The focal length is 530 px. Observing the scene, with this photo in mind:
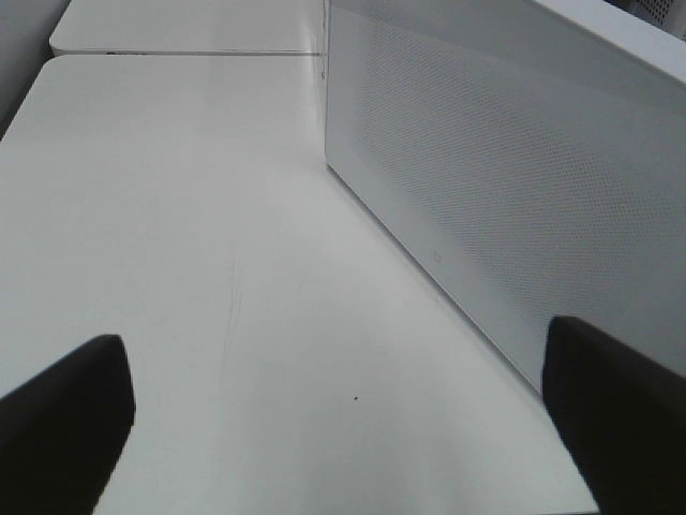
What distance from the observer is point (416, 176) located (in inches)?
16.48

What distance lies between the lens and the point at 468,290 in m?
0.423

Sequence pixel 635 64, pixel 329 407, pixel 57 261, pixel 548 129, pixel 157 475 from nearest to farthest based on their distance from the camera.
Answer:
pixel 635 64 → pixel 548 129 → pixel 157 475 → pixel 329 407 → pixel 57 261

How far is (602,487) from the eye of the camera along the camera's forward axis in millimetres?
101

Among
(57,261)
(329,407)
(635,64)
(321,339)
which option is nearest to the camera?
(635,64)

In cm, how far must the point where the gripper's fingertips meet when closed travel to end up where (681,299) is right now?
22.1

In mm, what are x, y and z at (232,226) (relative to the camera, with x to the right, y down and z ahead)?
(-101, -7, 488)

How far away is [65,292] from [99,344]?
0.368m

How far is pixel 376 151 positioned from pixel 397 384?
0.193 meters

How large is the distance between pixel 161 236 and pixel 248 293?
0.339 ft

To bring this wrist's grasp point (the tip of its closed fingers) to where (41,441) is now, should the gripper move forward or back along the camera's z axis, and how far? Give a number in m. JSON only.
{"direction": "back", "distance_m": 0.033}

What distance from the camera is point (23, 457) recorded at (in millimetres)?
82

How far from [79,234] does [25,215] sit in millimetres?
60

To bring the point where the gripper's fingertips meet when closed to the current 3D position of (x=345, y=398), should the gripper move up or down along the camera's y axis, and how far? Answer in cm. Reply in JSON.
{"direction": "down", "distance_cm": 8.6}

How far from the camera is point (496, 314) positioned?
40.4 centimetres

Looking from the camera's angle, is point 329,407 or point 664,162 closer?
point 664,162

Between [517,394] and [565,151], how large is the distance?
0.190 meters

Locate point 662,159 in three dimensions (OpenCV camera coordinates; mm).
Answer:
(148, -34, 246)

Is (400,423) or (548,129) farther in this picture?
(400,423)

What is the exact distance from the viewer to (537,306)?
0.356m

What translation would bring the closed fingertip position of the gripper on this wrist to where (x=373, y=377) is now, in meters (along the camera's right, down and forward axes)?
(0.024, 0.074, 0.272)

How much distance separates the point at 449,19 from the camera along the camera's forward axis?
0.325 m

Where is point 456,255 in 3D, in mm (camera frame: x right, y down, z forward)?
(91, 17, 417)

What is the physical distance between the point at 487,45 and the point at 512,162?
0.231 ft

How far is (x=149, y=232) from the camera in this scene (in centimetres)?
48.0

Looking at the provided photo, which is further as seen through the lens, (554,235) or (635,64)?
(554,235)

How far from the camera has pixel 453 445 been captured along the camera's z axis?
0.362 meters
